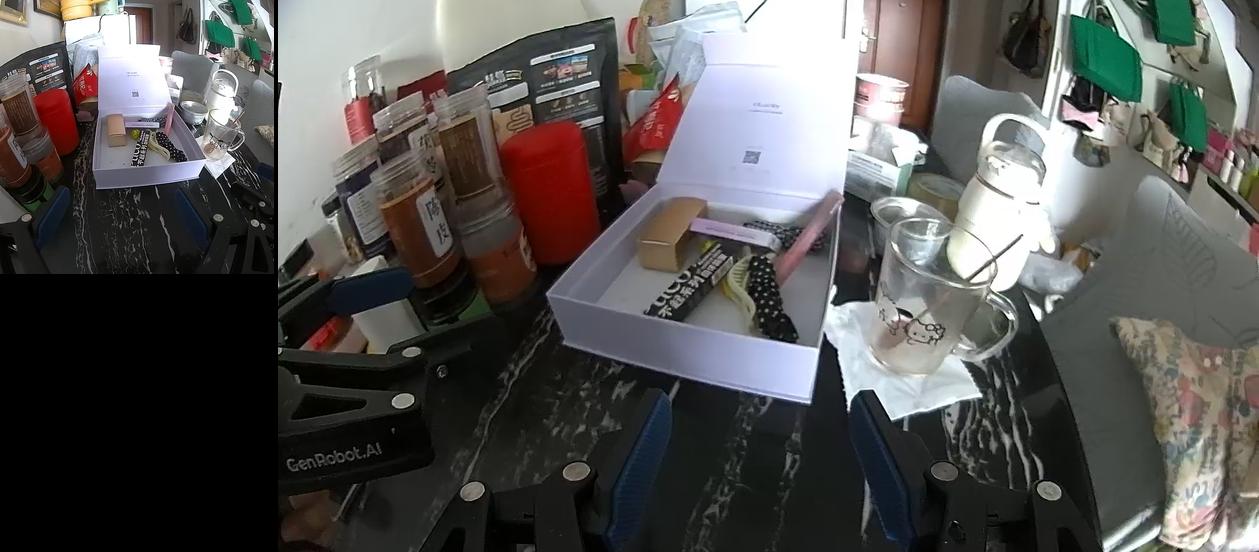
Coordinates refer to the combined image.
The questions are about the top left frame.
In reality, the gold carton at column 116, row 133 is 0.043 m wide.
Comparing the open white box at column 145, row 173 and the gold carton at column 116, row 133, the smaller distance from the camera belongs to the open white box.
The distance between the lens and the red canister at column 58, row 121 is 0.295 m.
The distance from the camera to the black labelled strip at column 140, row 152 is 0.313 m.
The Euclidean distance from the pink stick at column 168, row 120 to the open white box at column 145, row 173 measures 0.189 m.
